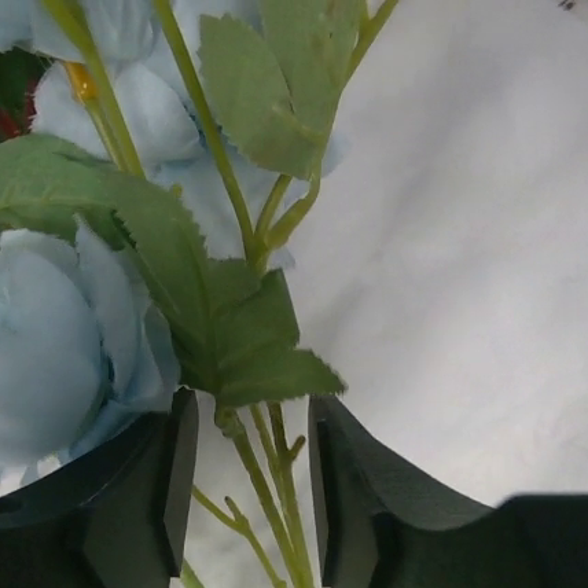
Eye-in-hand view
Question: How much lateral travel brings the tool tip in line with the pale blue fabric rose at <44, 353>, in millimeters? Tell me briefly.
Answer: Approximately 37mm left.

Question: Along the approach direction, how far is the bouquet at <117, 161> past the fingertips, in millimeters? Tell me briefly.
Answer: 21mm in the pointing direction.

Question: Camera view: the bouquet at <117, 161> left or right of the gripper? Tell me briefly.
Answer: Confirmed: left.

